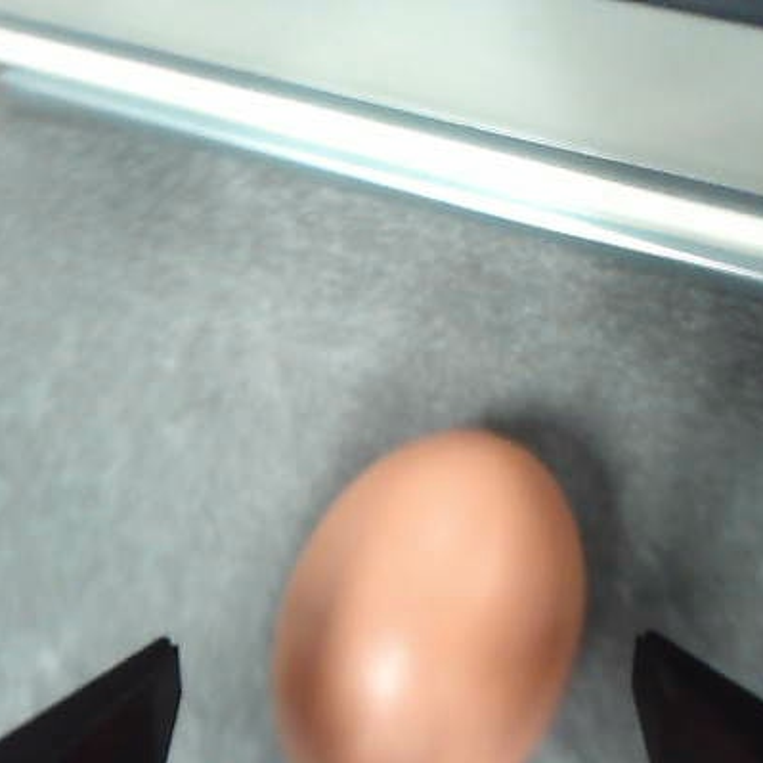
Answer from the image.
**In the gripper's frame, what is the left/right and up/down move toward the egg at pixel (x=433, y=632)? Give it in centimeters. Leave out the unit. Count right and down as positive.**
(0.3, -0.7)

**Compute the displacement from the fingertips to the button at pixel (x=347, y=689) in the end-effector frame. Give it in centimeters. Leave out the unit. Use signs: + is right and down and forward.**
Not found

